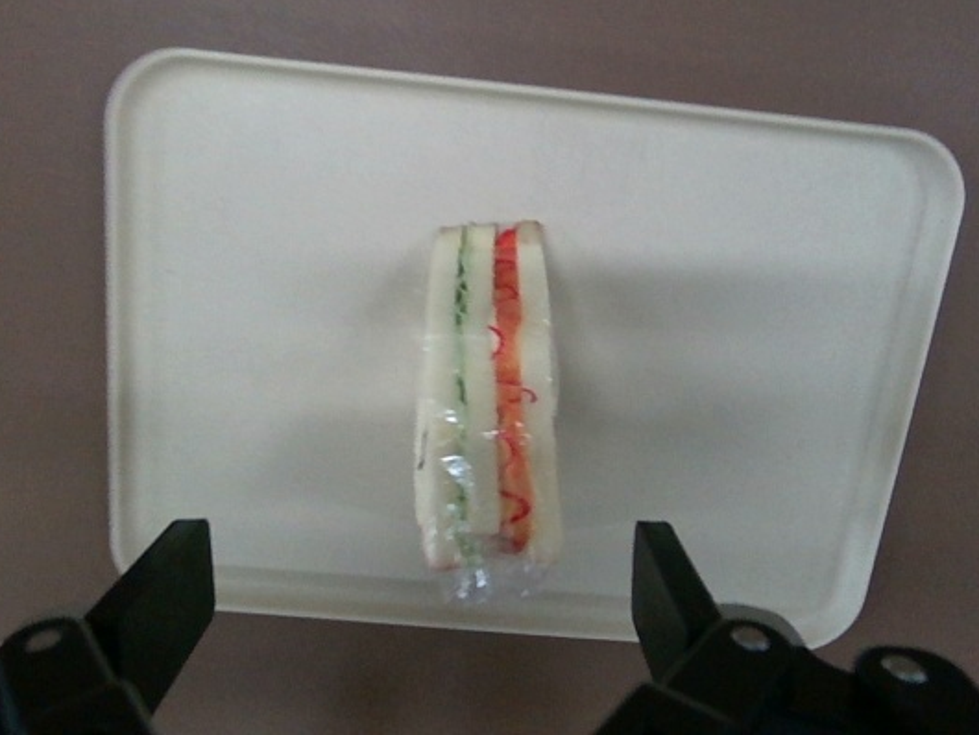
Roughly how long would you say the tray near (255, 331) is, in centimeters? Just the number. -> 39.0
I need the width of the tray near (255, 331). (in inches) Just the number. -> 10.7
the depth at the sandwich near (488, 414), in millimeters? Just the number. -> 266
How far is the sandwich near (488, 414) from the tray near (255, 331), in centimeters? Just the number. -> 13.3
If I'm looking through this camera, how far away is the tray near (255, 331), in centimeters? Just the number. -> 33.7
